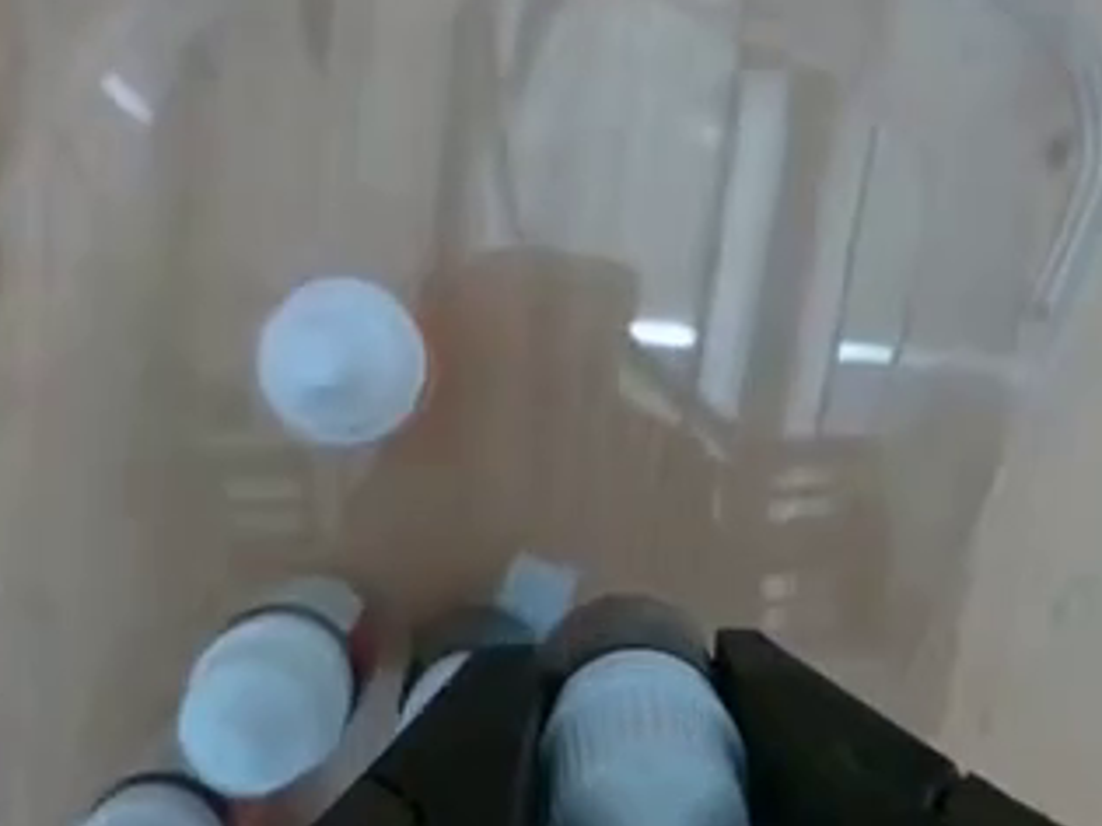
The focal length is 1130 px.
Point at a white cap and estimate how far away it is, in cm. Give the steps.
Pixel: (341, 337)
Edges: (257, 362), (425, 362)
Apparent size = 425 - 257 = 168 px
Physical size: about 1.8 cm
Depth = focal length * physical size / apparent size = 1130 * 1.8 / 168 = 12.1 cm
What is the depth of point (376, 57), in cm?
14.7
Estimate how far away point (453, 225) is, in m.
0.15
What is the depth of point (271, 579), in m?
0.15
